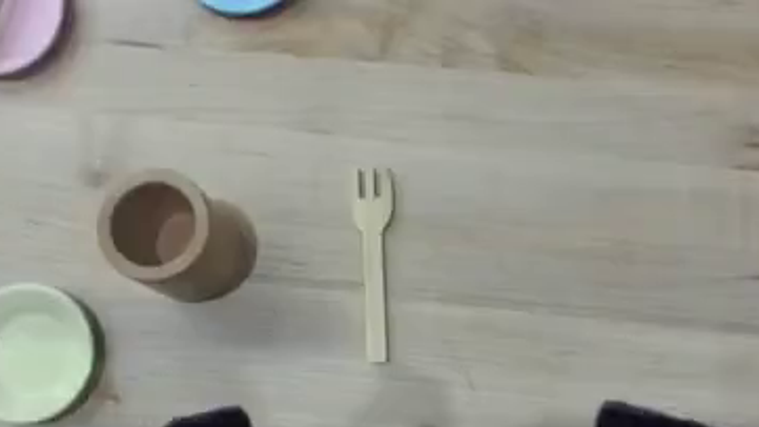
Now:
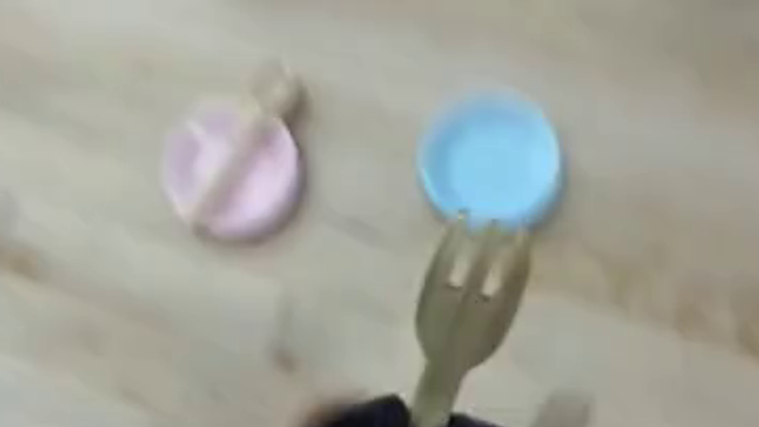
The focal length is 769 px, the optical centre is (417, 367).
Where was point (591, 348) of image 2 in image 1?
[369, 98]
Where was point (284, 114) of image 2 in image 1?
out of view
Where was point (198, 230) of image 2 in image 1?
out of view
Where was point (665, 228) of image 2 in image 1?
out of view
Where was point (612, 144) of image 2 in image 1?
out of view
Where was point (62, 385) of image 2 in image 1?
out of view
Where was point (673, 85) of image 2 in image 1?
out of view
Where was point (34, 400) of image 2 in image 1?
out of view
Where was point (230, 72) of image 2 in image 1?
out of view
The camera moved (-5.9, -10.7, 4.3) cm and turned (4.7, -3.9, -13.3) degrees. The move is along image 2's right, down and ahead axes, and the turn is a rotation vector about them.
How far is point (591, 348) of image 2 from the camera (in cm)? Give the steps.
Same point in image 1: (369, 98)
Lens distortion: small
Without the rotation = (369, 98) rotated by (-4.7, 3.9, 13.3) degrees = (476, 169)
Disparity in y = 169 − 348 = -179 px
Pixels from centre = 169 − 367 = -198 px
Depth = (focal length × move down − pixels from centre × move ahead) ÷ disparity = (769 × (-10.7) − (-198) × 4.3) ÷ (-179) = (-8228.3 − (-851.4)) ÷ (-179) = -7376.9 ÷ (-179) = 41.2 cm
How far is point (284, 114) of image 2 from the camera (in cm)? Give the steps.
Same point in image 1: out of view, so can't triangulate
Depth ≈ 45.5 cm
